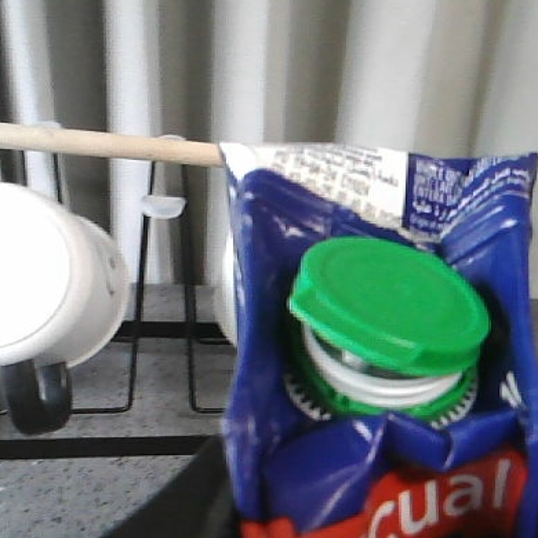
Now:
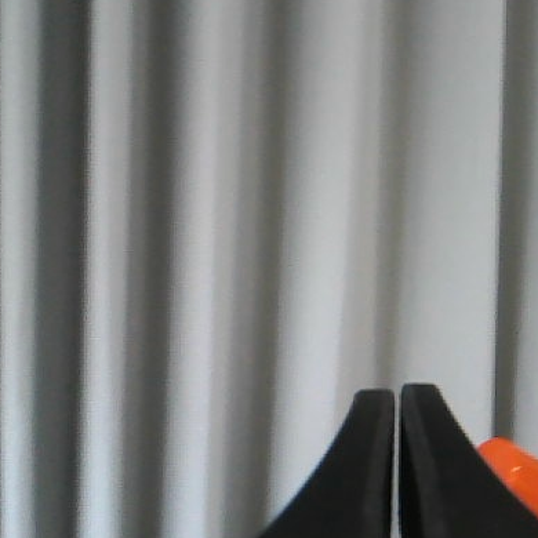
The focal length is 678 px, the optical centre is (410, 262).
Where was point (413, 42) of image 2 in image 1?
out of view
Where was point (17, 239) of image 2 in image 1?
out of view
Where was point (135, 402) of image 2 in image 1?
out of view
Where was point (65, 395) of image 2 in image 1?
out of view
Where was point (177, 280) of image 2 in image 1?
out of view
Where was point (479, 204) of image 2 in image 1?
out of view
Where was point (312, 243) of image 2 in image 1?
out of view
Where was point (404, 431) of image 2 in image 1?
on the gripper
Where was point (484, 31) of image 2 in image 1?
out of view
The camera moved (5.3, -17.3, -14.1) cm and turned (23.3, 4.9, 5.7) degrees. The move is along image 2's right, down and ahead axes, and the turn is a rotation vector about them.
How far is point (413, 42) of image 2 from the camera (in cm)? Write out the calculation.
In image 1: out of view, so can't triangulate
Estimated depth: about 69.4 cm
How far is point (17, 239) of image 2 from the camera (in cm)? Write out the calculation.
In image 1: out of view, so can't triangulate
Estimated depth: about 59.8 cm
